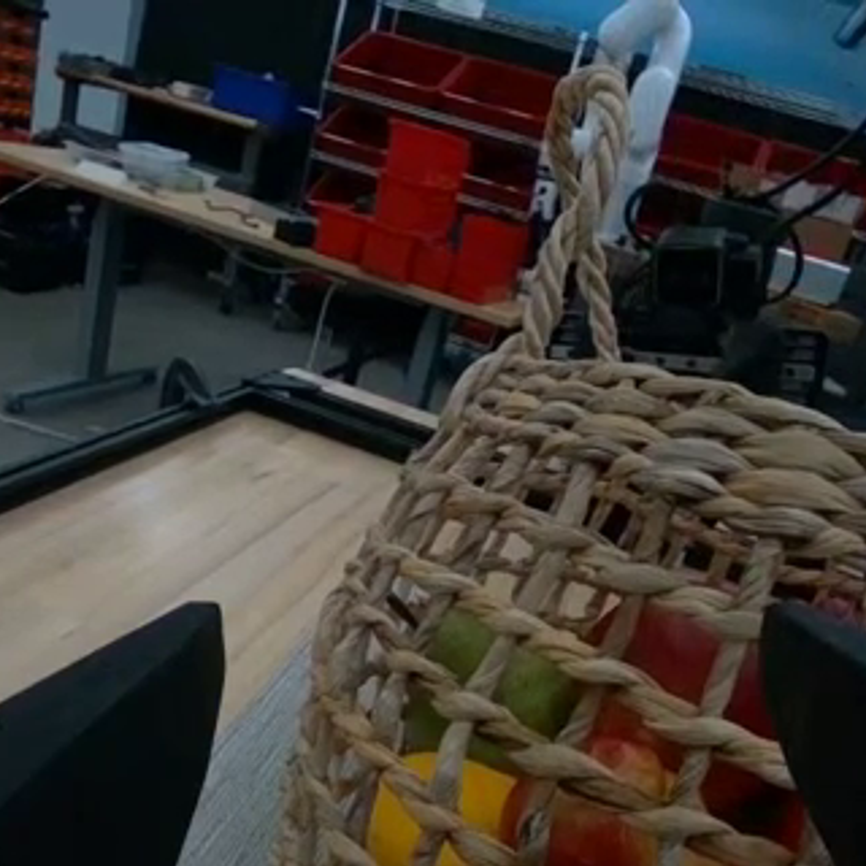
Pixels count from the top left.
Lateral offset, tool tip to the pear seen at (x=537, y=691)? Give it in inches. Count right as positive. +0.5
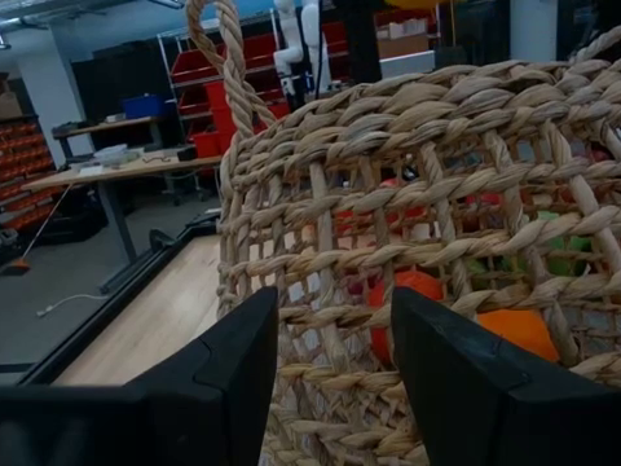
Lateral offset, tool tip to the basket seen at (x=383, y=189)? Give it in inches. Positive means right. +0.6
